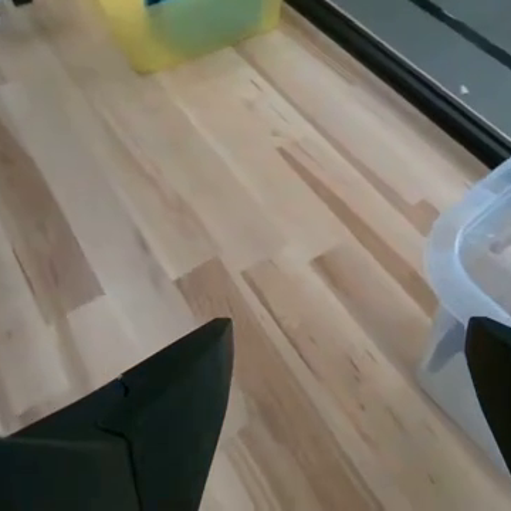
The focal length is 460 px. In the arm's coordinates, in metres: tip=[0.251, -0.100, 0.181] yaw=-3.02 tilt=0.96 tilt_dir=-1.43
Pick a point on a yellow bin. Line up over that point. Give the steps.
Yellow bin: pixel (171, 30)
Spot straight below the gripper: (343, 472)
Error right in the image ≈ -0.152 m
Error up in the image ≈ 0.376 m
Image right, in the arm's axes = (cos(yaw), sin(yaw)) = (cos(-3.02), sin(-3.02)) = (-0.993, -0.121)
Image up, in the arm's axes = (-sin(yaw), cos(yaw)) = (0.121, -0.993)
Move = error right × image right + error up × image up = -0.152 × (-0.993, -0.121) + 0.376 × (0.121, -0.993) = (0.196, -0.355) m
New position = tip + move = (0.251, -0.100) + (0.196, -0.355) = (0.447, -0.455) m
Distance to move = √(0.196² + (-0.355)²) = 0.406 m
Lined up to begin with (within 0.02 m)? 0.406 ≥ 0.02, so no
